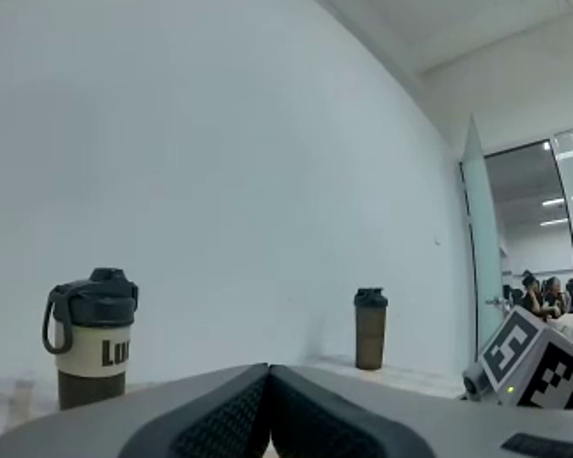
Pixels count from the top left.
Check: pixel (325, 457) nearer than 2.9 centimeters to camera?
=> No
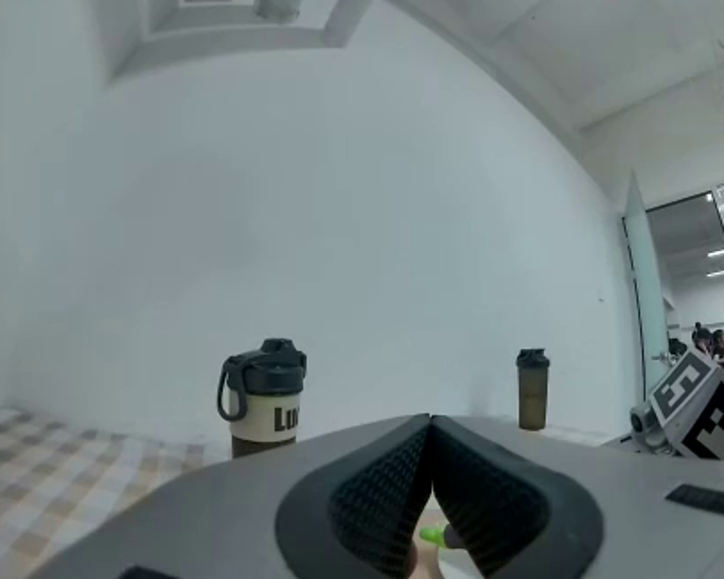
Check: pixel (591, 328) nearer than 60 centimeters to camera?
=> No
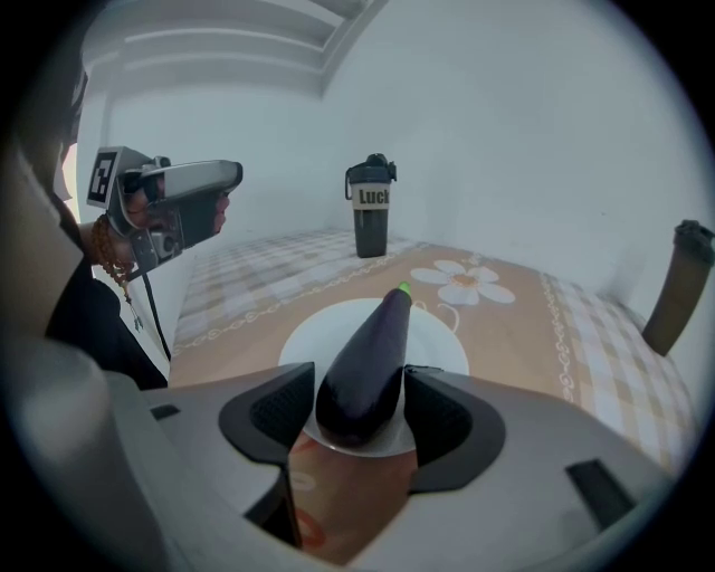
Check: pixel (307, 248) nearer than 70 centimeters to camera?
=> Yes
